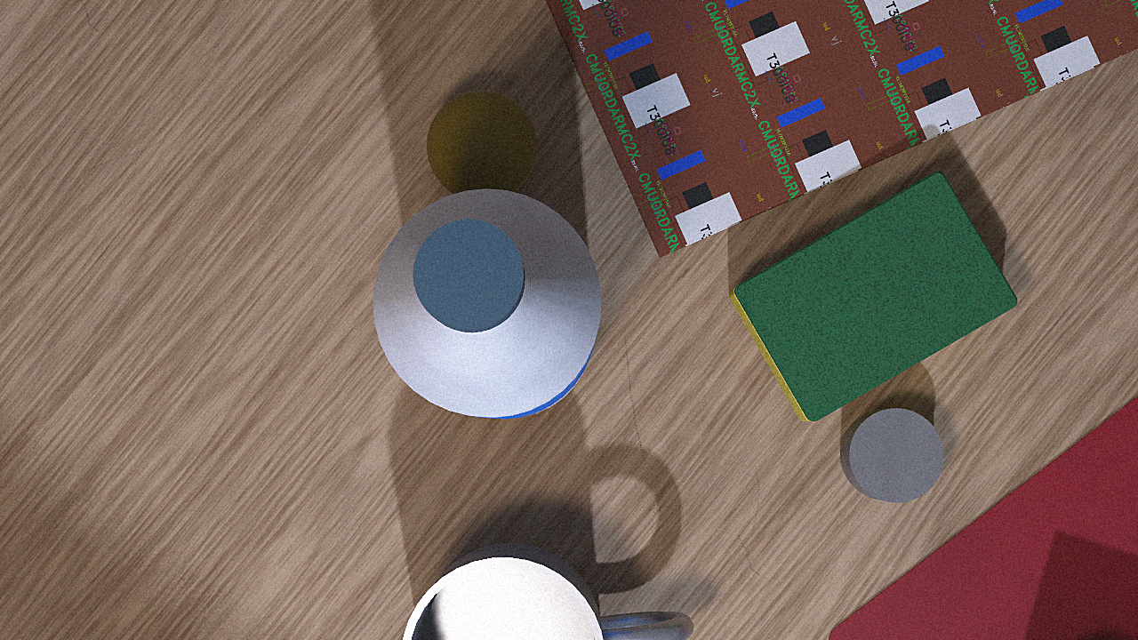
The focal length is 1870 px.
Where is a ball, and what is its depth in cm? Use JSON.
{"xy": [482, 143], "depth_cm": 76.4}
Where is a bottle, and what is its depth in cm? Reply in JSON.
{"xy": [488, 304], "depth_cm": 50.6}
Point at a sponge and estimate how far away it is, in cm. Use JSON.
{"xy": [872, 298], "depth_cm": 77.4}
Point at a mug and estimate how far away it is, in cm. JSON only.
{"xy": [527, 603], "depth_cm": 79.6}
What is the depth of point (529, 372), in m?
0.597
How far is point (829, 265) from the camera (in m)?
0.775
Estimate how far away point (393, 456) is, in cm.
80.4
